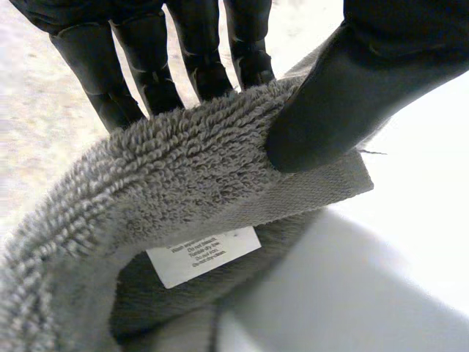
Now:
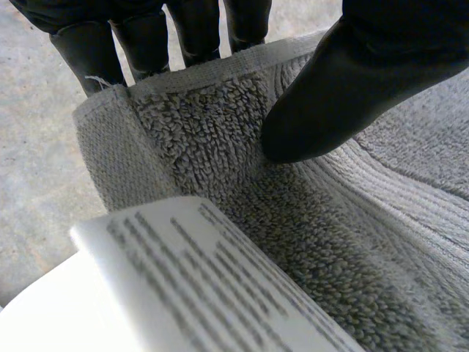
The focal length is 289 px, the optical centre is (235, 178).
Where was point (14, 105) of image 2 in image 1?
out of view
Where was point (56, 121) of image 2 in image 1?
[0, 149]
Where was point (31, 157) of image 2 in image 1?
out of view
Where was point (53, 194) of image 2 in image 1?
[13, 215]
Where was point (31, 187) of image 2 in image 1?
out of view
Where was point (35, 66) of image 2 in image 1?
out of view
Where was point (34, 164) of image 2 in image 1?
out of view
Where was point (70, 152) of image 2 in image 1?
[21, 175]
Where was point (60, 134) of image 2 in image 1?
[7, 160]
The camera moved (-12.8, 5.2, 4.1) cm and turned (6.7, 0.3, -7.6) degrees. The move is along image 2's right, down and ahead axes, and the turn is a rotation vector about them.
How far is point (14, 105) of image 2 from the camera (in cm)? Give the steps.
Same point in image 1: out of view, so can't triangulate
Depth ≈ 49.4 cm
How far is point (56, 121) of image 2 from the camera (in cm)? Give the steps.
Same point in image 1: (0, 149)
Lens distortion: small
Without the rotation = (0, 149) rotated by (-6.7, -0.3, 7.6) degrees = (4, 152)
Shift in x = 4 - 56 = -52 px
Pixels from centre = 4 - 235 = -231 px
Depth = (focal length · move right - pixels from centre · move ahead) / shift = (289 · (-12.8) - (-231) · 4.1) / (-52) = (-3699.2 - (-947.1)) / (-52) = -2752.1 / (-52) = 52.9 cm
